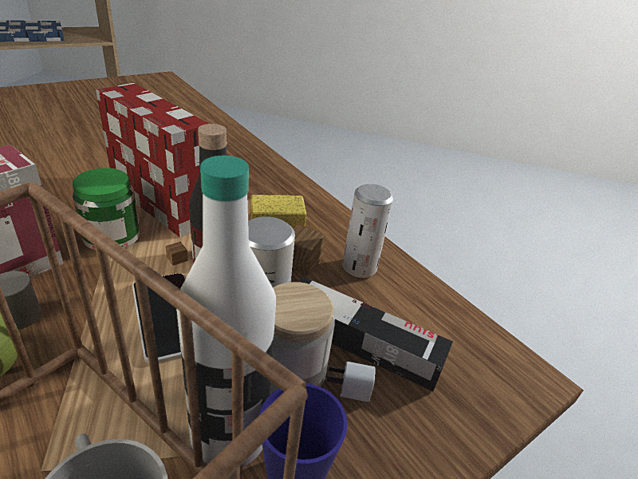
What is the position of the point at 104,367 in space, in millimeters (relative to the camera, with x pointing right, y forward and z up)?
(-226, 493, -135)

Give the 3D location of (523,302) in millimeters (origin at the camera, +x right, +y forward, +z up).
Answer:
(851, 1945, -264)

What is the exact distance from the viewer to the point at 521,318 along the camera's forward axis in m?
1.865

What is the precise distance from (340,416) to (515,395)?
0.261 m

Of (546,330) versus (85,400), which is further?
(546,330)

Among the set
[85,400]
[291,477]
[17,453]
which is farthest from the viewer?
[85,400]

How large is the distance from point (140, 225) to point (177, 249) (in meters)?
0.115

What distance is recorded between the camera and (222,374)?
14.07 inches

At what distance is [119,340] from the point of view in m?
0.420

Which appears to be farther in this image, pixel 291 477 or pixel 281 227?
pixel 281 227

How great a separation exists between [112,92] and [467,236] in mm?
1915

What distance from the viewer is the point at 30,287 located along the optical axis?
543mm

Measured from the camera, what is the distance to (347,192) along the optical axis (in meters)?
2.529

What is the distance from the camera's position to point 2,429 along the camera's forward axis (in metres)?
0.453

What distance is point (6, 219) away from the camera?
56.2cm

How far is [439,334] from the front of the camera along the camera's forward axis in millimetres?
616

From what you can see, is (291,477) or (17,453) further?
(17,453)

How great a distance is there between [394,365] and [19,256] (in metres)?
0.488

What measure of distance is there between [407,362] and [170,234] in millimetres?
411

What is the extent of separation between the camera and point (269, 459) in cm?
38.1

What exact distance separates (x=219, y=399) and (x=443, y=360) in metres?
0.264

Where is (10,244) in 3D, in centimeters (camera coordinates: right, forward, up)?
(-38.2, 57.9, -0.6)

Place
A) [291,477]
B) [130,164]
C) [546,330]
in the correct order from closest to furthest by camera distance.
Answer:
[291,477] → [130,164] → [546,330]
